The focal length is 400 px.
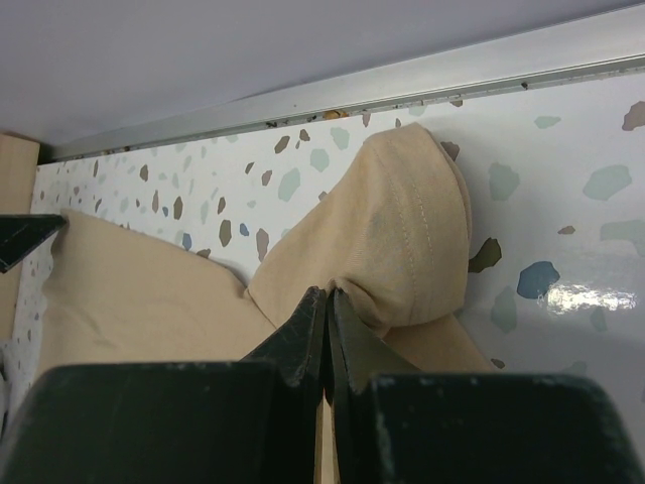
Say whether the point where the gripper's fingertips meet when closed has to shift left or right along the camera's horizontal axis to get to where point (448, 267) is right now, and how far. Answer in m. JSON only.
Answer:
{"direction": "right", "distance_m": 0.044}

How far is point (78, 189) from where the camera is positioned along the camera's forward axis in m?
0.480

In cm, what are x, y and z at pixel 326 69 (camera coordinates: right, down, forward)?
(-0.3, -11.0, 24.4)

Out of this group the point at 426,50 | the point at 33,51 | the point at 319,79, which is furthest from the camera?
the point at 33,51

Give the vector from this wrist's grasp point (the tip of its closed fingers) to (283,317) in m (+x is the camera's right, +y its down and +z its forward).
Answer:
(-0.024, 0.020, 0.069)

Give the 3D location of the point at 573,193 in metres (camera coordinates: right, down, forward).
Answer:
(0.087, -0.020, 0.140)

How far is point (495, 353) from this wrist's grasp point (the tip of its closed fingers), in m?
0.069

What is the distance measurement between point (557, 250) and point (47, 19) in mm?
308

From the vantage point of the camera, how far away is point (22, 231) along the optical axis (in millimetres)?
437

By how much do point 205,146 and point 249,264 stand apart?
0.109 metres

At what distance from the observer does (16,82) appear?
0.359 metres

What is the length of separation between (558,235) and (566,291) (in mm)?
20

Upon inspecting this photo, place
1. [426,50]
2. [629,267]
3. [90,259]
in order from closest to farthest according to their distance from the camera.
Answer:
1. [629,267]
2. [426,50]
3. [90,259]

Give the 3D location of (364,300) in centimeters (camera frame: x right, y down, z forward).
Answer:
(1.2, 1.8, 13.8)

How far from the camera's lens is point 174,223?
319mm

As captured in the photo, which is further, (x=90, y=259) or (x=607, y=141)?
(x=90, y=259)

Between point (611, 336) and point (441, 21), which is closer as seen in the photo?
point (611, 336)

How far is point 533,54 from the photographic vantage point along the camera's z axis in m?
0.171

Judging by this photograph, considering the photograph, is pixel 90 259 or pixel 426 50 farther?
pixel 90 259

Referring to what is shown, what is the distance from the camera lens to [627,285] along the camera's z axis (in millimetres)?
128

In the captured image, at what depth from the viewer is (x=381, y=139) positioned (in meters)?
0.154

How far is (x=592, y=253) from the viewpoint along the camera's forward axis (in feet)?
0.443

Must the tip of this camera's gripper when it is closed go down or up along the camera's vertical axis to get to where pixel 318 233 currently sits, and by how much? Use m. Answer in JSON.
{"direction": "up", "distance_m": 0.025}

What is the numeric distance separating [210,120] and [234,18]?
14.1 centimetres

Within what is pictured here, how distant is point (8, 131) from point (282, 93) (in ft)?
1.821

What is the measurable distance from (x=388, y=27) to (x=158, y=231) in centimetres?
24.4

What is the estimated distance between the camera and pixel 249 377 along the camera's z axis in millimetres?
34
